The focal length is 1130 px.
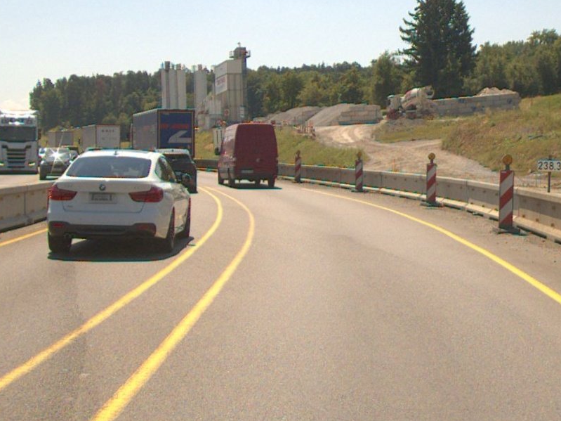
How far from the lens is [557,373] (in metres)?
7.84

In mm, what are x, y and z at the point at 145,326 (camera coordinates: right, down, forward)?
(-1155, 953, 10059)

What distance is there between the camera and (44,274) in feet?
46.6

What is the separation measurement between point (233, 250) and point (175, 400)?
35.0ft

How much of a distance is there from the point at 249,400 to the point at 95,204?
919 cm

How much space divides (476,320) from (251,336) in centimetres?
220

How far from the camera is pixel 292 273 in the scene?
14361 millimetres

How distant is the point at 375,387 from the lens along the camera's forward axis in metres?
7.42

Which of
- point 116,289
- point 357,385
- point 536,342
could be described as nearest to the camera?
point 357,385

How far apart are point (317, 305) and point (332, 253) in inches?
229

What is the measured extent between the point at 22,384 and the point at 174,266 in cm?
768

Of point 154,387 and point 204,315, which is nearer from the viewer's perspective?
point 154,387

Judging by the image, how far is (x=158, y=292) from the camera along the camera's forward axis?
12.5 metres

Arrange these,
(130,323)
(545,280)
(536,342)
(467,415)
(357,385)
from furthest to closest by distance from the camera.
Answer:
(545,280) → (130,323) → (536,342) → (357,385) → (467,415)

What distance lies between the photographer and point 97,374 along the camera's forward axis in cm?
786

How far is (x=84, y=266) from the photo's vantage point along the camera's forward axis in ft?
49.9

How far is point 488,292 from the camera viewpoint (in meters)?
12.4

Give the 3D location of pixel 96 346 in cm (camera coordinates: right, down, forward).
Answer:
(-140, 99, 898)

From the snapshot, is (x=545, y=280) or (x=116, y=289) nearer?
(x=116, y=289)

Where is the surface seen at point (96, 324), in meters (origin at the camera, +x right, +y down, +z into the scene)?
(-1.62, 0.95, 10.31)

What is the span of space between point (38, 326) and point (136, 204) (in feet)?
19.9

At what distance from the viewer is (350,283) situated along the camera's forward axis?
13124 millimetres

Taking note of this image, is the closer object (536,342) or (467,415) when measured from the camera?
(467,415)
